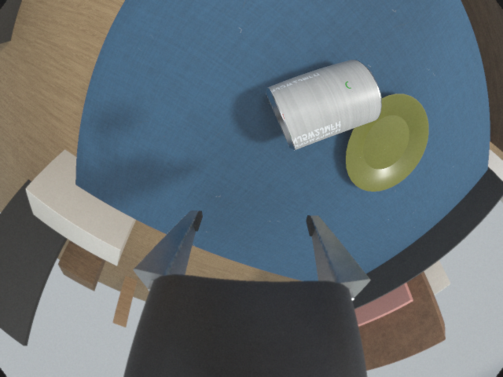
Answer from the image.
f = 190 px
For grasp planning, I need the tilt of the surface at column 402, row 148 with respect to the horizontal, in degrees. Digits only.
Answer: 1
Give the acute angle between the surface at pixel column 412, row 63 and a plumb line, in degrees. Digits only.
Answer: 90
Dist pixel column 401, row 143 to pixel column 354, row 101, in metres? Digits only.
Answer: 0.186
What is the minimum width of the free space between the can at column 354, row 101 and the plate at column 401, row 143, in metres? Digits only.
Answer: 0.009
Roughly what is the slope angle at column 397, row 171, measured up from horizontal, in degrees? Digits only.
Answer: 22
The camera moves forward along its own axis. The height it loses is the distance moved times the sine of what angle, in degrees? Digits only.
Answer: 51
